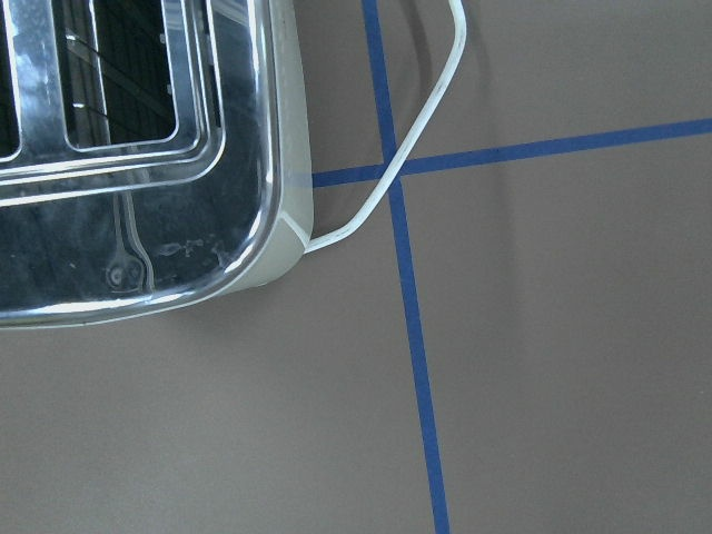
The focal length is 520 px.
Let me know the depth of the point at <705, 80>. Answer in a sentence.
In camera coordinates, the point at <705, 80> has a depth of 36.0 cm.
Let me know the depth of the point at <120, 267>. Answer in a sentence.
In camera coordinates, the point at <120, 267> has a depth of 17.6 cm.
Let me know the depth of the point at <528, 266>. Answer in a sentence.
In camera coordinates, the point at <528, 266> has a depth of 36.3 cm.
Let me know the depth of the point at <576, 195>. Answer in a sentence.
In camera coordinates, the point at <576, 195> has a depth of 36.2 cm.
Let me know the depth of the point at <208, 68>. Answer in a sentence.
In camera coordinates, the point at <208, 68> has a depth of 17.7 cm.
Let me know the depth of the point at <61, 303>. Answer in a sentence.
In camera coordinates, the point at <61, 303> has a depth of 17.8 cm.
